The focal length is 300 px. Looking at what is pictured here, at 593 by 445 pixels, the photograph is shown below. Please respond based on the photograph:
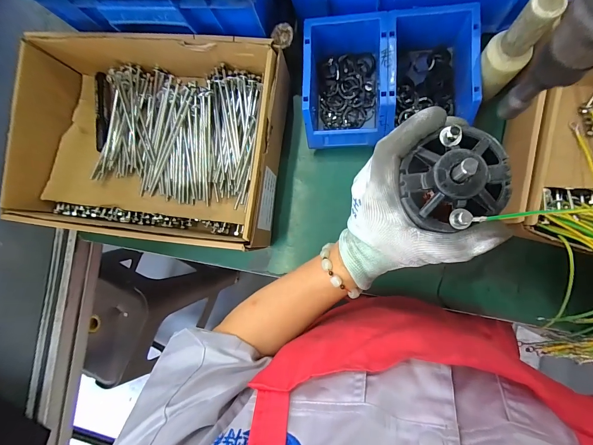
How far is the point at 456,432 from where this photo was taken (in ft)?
0.591

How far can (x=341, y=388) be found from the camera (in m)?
0.210

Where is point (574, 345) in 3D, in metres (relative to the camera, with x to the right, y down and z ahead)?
(0.376, 0.165, 0.374)

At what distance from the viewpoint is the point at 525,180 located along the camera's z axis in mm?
308

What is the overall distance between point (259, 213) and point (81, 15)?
35.2cm

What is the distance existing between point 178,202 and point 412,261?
0.342m

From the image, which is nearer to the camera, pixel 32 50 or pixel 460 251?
pixel 460 251

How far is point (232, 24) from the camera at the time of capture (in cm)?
38.5

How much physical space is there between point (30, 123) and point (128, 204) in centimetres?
17.6

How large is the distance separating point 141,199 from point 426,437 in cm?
44.3

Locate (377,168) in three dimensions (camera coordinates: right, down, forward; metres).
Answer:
(0.058, -0.038, 0.207)

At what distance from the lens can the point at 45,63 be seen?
0.458 meters

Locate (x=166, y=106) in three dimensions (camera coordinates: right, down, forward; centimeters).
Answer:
(-19.1, -17.1, 45.3)

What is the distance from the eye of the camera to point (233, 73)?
0.428m

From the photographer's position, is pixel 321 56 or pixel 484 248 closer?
pixel 484 248

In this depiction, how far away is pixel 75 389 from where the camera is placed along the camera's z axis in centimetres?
57.9

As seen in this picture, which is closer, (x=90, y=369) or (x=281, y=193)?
(x=281, y=193)

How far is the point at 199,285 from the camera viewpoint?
968 millimetres

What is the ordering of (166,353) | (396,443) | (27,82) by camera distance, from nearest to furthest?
(396,443) < (166,353) < (27,82)

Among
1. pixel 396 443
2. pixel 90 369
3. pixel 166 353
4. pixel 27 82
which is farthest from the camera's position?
pixel 90 369

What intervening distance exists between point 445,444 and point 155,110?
20.28 inches

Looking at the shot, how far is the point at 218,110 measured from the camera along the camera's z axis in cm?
43.0

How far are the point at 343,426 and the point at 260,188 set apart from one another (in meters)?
0.265
